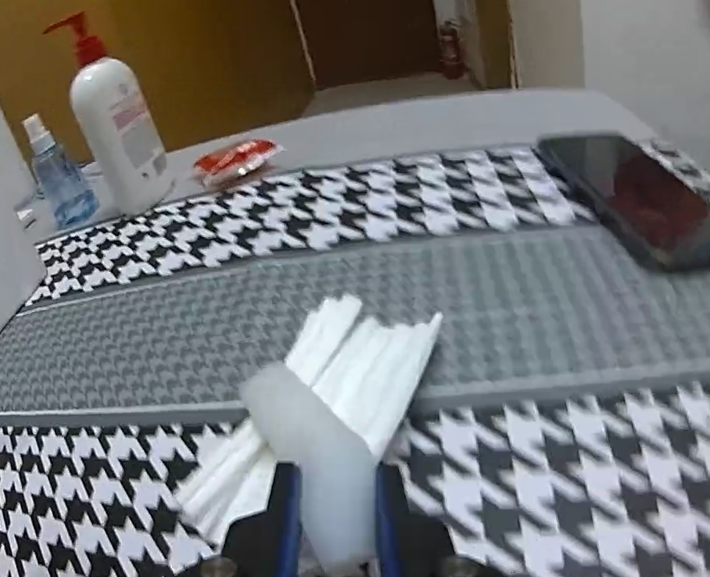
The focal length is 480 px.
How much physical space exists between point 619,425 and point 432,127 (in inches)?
12.88

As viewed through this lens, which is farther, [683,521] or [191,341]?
[191,341]

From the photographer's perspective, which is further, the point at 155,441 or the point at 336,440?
the point at 155,441

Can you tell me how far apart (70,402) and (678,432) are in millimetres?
286

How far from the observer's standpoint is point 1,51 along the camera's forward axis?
1.174 m

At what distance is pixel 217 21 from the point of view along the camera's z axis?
75.97 inches

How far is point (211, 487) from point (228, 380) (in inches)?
2.49

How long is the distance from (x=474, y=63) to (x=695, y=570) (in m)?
3.285

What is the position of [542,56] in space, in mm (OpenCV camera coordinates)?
(644, -822, 1437)

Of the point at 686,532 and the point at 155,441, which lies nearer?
the point at 686,532

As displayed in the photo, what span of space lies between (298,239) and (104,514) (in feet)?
0.639

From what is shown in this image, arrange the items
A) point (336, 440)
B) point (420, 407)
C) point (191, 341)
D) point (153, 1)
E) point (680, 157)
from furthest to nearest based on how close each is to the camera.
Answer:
point (153, 1)
point (680, 157)
point (191, 341)
point (420, 407)
point (336, 440)

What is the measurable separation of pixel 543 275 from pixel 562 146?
144mm

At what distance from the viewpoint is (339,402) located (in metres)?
0.176

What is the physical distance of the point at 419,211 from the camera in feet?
0.970

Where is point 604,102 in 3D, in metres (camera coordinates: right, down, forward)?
(0.254, -0.199, 0.421)

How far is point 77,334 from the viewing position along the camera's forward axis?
274mm

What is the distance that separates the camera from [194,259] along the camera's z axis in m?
0.309

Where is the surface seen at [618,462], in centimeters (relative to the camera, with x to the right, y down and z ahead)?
(9.3, 5.7, 14.1)

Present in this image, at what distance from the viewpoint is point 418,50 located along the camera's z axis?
3467 mm

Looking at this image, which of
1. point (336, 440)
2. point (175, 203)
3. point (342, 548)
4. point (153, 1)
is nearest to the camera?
point (342, 548)

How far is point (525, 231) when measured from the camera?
259mm

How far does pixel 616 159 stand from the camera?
0.291 meters
